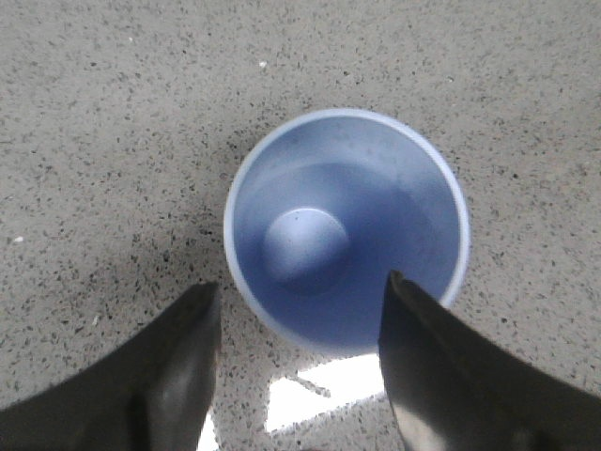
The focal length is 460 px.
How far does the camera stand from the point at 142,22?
0.263 m

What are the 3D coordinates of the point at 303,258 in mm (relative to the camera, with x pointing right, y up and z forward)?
(1, -29, 247)

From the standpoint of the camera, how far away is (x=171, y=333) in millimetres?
88

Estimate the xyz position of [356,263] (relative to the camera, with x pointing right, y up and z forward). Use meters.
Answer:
(0.029, -0.031, 0.239)

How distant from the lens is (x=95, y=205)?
0.240 m

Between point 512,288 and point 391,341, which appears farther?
point 512,288

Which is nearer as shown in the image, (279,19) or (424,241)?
(424,241)

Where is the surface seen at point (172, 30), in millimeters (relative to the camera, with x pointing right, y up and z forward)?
(-73, 99, 264)

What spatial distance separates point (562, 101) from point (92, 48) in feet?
0.903

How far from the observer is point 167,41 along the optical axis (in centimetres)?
26.2

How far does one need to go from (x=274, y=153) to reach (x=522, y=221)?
0.561 feet

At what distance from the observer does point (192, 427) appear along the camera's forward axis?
92 mm

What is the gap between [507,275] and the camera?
10.12 inches

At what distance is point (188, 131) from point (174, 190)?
34mm

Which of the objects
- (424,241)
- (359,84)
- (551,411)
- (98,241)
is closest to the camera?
(551,411)

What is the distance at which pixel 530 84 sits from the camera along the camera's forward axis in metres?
0.282

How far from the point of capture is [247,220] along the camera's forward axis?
184mm

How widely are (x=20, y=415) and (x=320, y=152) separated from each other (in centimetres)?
13.7

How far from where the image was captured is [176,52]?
0.858ft

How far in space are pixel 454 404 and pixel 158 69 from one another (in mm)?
235

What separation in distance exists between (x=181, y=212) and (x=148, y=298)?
1.82 inches

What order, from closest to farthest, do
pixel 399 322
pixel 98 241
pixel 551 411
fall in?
pixel 551 411, pixel 399 322, pixel 98 241

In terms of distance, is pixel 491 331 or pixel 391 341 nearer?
pixel 391 341
